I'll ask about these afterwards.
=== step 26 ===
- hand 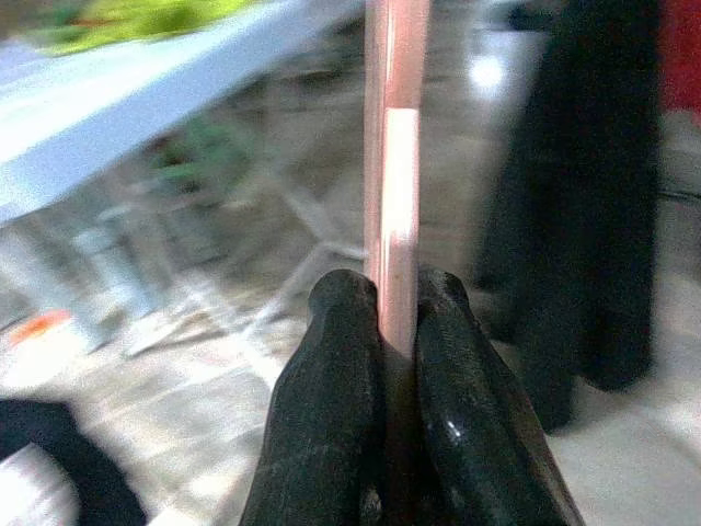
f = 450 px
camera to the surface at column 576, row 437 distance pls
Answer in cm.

81.6

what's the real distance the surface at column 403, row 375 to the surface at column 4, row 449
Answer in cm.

41.6

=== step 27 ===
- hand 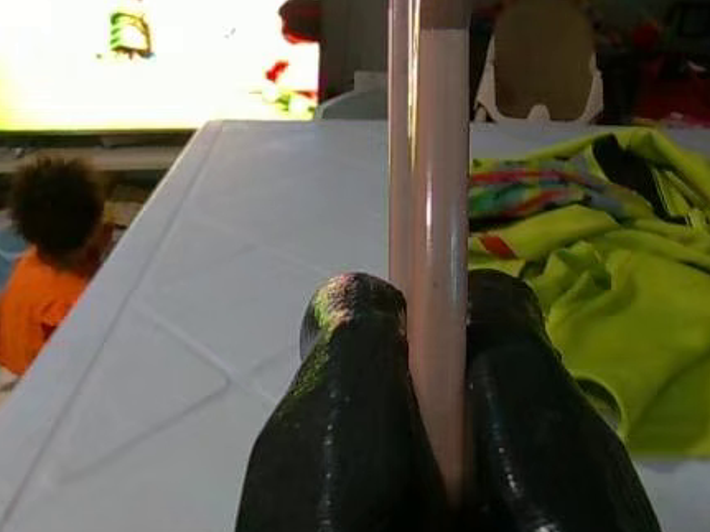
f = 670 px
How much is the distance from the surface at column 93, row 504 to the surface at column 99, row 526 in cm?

1.1

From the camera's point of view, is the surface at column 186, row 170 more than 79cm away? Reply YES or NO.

NO

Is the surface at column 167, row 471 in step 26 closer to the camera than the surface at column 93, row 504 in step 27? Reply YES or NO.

NO

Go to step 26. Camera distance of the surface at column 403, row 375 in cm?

7.0

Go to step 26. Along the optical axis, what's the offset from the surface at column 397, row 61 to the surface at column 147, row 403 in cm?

96.0

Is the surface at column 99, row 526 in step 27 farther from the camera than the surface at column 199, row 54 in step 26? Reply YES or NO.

NO

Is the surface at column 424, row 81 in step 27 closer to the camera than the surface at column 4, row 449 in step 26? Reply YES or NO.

YES

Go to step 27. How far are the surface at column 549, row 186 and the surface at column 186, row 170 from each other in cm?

32.6

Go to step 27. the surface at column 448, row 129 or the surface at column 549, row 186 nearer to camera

surface at column 448, row 129

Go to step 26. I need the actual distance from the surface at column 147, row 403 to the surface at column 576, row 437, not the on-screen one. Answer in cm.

92.2

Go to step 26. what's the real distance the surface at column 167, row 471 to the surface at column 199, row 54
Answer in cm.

83.4

